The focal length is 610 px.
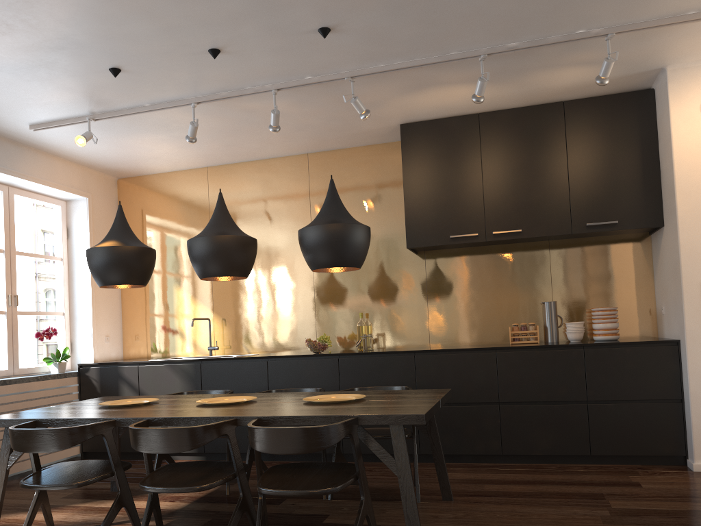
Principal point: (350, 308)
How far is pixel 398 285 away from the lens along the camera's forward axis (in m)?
5.55

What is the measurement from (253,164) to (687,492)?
4544 millimetres

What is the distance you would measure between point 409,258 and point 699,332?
7.85 feet

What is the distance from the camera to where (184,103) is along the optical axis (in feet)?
14.3

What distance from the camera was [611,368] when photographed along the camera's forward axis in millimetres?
4394

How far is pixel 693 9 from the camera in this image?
3.43 m

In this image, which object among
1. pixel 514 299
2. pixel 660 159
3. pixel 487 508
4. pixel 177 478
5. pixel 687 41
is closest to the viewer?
pixel 177 478

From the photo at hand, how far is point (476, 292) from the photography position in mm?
5357

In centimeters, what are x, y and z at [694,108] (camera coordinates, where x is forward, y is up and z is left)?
(416, 137, -236)

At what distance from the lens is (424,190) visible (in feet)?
16.5

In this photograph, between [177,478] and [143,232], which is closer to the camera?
[177,478]

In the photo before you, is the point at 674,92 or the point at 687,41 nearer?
the point at 687,41

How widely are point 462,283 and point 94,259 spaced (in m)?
3.08

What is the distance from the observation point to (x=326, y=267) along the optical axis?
10.8 feet

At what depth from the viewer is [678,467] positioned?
4.23 metres

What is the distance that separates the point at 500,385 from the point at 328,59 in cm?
262

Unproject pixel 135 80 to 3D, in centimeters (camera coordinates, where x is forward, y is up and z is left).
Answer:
(400, 151, 142)

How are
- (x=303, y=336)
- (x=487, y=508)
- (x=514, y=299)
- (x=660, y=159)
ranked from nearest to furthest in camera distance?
(x=487, y=508) → (x=660, y=159) → (x=514, y=299) → (x=303, y=336)

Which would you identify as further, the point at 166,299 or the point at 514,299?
the point at 166,299

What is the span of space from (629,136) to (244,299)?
366 centimetres

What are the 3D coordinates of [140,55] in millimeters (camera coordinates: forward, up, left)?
(3664, 1529, 1270)

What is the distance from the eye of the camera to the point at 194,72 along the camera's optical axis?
3925 millimetres

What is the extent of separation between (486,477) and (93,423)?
2600mm
